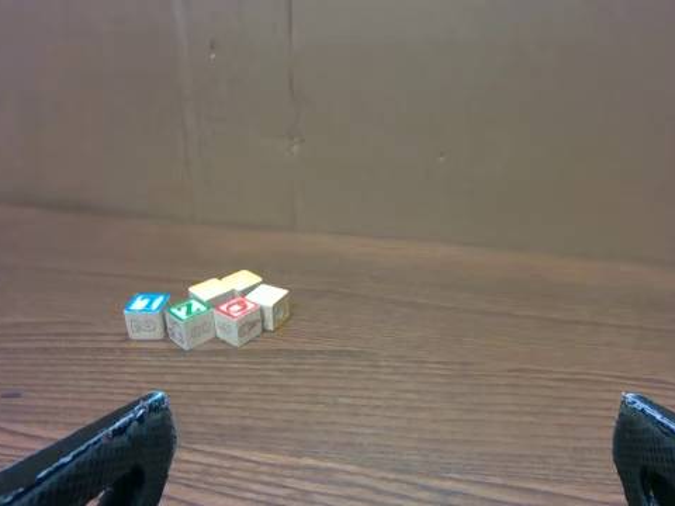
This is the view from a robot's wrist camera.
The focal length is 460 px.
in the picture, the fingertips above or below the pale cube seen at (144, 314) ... below
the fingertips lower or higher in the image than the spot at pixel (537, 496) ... higher
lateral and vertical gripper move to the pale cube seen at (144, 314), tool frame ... 21.6 centimetres left, 14.2 centimetres down
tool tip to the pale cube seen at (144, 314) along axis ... 26.2 centimetres
